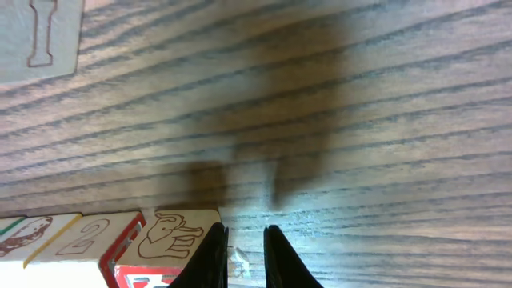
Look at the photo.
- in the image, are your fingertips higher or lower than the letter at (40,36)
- Lower.
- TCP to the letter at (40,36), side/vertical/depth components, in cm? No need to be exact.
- Left: 6 cm; up: 7 cm; forward: 1 cm.
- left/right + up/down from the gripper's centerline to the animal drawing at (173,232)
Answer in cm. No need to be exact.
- Left: 3 cm; up: 0 cm.
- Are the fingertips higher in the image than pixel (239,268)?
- Yes.
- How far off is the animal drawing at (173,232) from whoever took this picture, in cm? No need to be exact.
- 10 cm.
